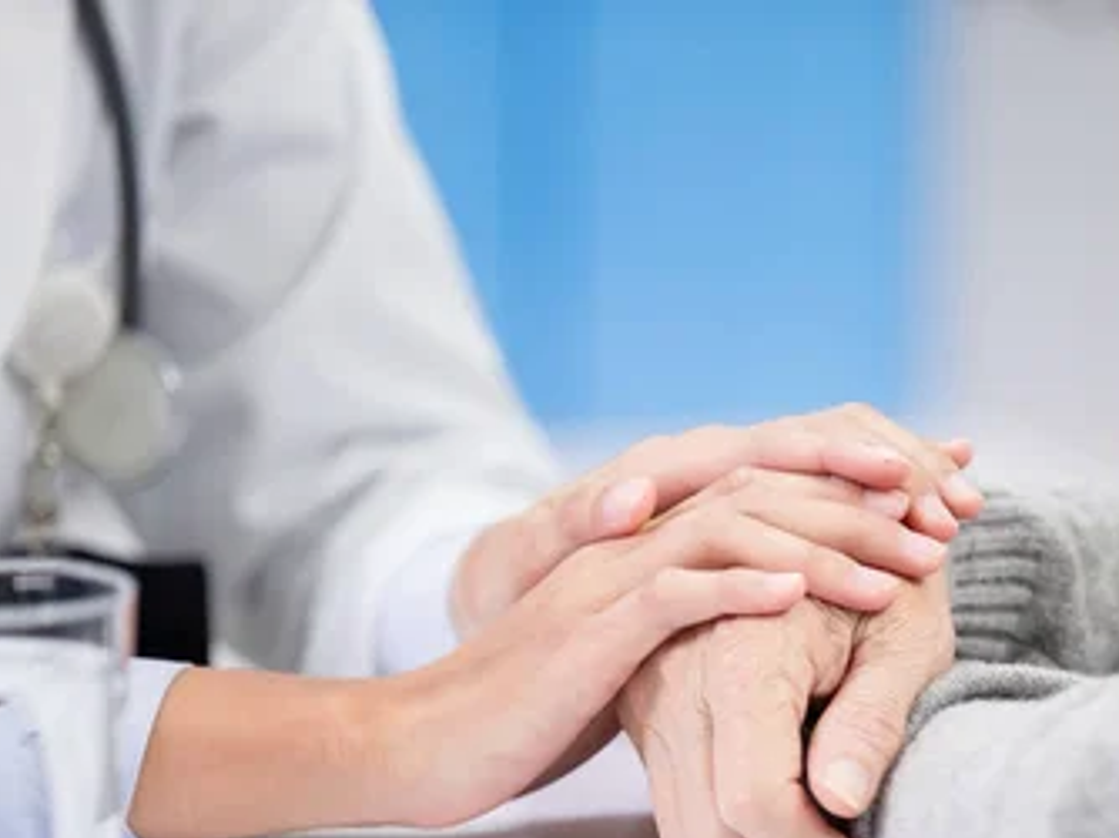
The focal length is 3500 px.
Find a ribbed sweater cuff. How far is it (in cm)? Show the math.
Position in the image: (1000, 581)
Opposite edges: (993, 662), (1006, 494)
Size in pixels = sqrt((1006 - 993)^2 + (662 - 494)^2) = 169 px
True size: about 5.0 cm
Distance from the camera = focal length * true size / size in pixels = 3500 * 5.0 / 169 = 103.6 cm
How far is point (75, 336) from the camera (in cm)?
124.6
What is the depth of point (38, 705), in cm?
77.2
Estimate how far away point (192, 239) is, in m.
1.379
